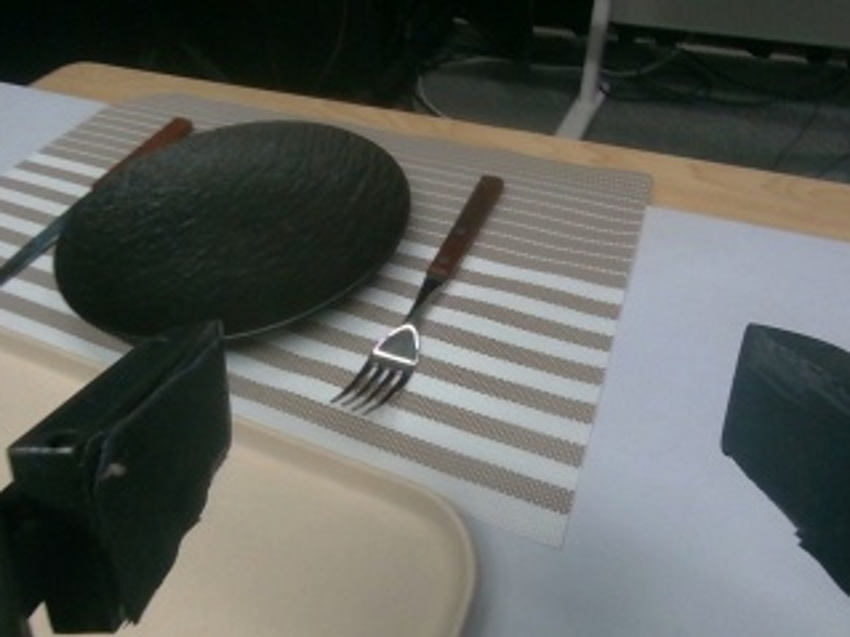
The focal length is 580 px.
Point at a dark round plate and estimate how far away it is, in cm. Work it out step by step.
Pixel: (243, 222)
Endpoints: (60, 289), (404, 175)
Size in pixels = √((404 − 60)² + (289 − 175)²) = 362 px
Actual size ≈ 20.4 cm
Distance = focal length × actual size ÷ size in pixels = 580 × 20.4 ÷ 362 = 32.7 cm
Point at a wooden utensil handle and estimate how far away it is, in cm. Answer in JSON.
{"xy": [491, 185], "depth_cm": 37.5}
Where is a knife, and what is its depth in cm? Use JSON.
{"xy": [177, 129], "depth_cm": 44.8}
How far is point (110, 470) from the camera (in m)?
0.06
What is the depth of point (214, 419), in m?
0.08
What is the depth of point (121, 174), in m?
0.38
